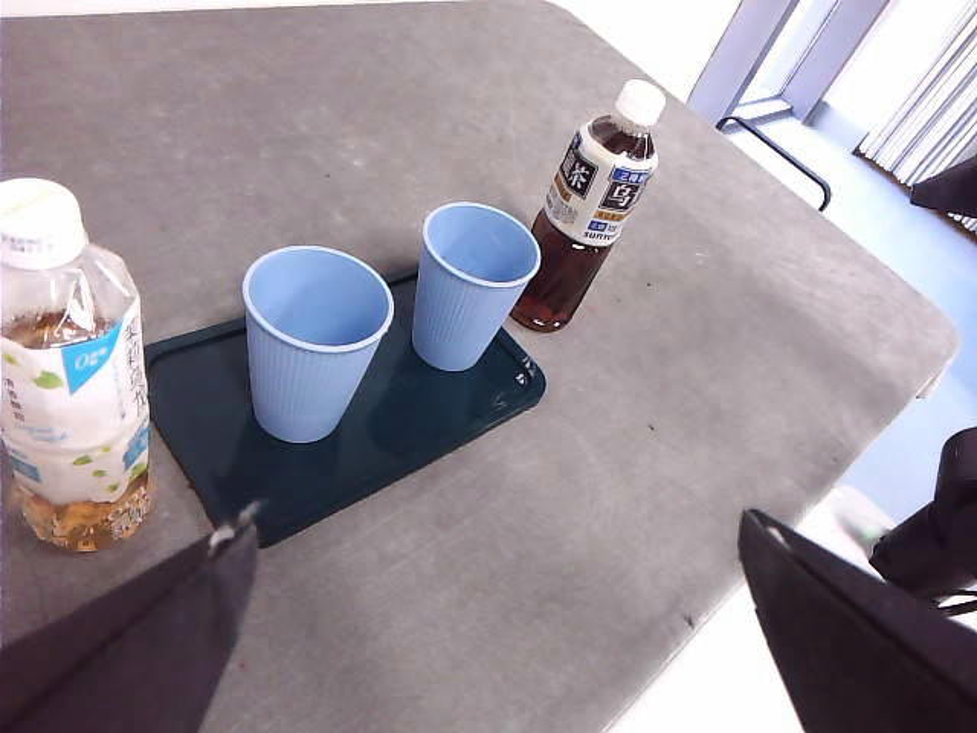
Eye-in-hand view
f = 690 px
how much sideways and how much vertical for the gripper to target the dark bottle @ (596, 206)
Measure in metres.
=> 0.069 m right / 0.004 m up
left or right of the gripper, the pale bottle @ (69, 368)?
=> left
How far must you still advance to be level with the dark bottle @ (596, 206)? Measure in metres.
=> 0.408 m
